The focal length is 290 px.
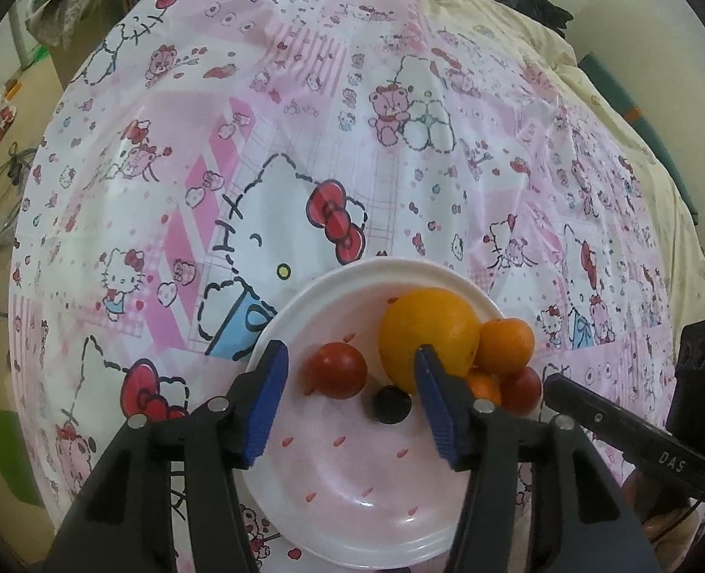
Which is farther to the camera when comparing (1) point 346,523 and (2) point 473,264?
(2) point 473,264

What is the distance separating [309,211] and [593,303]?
1.068ft

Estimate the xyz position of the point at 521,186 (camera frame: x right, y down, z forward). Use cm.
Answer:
(17.2, -10.0, 24.5)

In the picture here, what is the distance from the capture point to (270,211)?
169 millimetres

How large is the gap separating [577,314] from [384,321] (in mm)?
237

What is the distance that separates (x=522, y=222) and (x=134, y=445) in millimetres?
320

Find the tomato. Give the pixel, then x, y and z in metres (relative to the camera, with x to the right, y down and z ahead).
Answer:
(337, 368), at (-0.008, 0.043, 0.145)

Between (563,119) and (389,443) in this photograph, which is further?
(563,119)

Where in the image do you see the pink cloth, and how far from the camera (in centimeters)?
[301,163], 18.4 centimeters

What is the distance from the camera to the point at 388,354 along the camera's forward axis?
149 millimetres

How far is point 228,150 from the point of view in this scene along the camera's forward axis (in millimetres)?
156

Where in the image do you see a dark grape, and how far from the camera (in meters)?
(391,404), 0.155 meters

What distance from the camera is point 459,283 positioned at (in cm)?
18.3

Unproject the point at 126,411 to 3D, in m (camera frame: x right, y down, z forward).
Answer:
(-0.110, 0.062, 0.099)

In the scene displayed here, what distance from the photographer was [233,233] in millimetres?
153

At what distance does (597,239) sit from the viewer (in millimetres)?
283

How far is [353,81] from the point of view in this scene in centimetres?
22.7

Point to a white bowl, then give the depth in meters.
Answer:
(376, 524), 0.135 meters

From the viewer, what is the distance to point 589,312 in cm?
24.7

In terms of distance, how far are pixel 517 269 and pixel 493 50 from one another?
1.713ft
